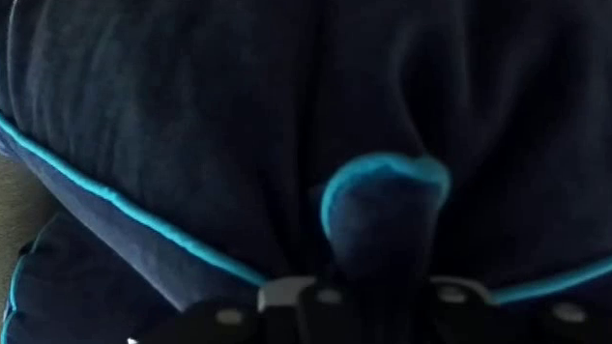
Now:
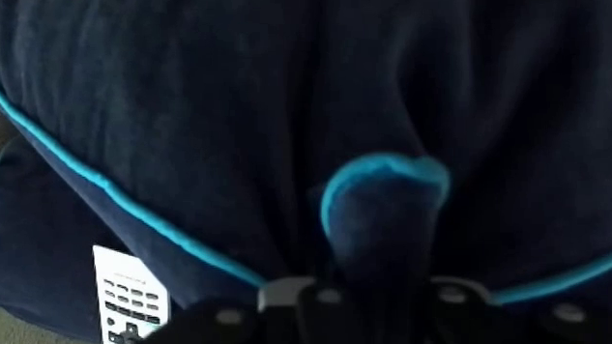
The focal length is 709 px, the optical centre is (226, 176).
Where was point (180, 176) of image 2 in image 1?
moved
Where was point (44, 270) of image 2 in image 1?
out of view
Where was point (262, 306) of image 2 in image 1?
on the gripper
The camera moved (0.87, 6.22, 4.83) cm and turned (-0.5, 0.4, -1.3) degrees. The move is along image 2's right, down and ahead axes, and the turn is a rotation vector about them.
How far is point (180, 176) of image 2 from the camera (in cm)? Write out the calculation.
Same point in image 1: it moved, so can't triangulate
Depth by eye: about 16.8 cm
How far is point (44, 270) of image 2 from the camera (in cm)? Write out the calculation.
Same point in image 1: out of view, so can't triangulate
Depth by eye: about 48.1 cm
